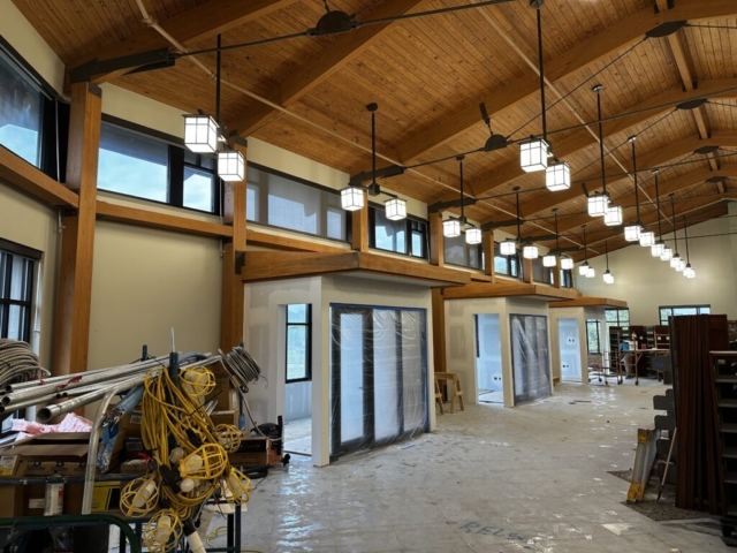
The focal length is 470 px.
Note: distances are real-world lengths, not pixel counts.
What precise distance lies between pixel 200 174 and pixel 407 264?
10.5 ft

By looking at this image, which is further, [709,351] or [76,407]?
[709,351]

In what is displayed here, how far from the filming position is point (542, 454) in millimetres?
6102

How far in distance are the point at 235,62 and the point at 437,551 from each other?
18.9ft

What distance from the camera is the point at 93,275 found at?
17.5 feet

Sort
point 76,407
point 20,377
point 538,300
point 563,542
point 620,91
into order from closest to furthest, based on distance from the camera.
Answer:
point 76,407 < point 20,377 < point 563,542 < point 620,91 < point 538,300

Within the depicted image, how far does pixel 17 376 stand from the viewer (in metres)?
2.83

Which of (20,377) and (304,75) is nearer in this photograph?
(20,377)

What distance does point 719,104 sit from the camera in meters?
8.43

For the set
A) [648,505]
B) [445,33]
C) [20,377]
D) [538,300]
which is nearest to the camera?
[20,377]

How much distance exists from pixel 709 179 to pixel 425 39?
9.98 m

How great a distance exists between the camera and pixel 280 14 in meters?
5.29

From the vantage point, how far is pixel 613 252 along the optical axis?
18203 mm

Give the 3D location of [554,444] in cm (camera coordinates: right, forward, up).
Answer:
(264, 665, -238)

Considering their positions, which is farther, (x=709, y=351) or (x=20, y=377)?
(x=709, y=351)

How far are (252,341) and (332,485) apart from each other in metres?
2.51

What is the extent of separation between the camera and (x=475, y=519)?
13.2ft

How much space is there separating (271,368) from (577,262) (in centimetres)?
1601

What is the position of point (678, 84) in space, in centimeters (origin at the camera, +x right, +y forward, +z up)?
(525, 794, 325)

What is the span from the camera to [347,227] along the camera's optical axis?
8977 mm

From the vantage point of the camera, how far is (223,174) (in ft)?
16.2

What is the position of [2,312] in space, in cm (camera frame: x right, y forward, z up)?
(-325, 417, -32)

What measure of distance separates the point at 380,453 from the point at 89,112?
17.6 feet
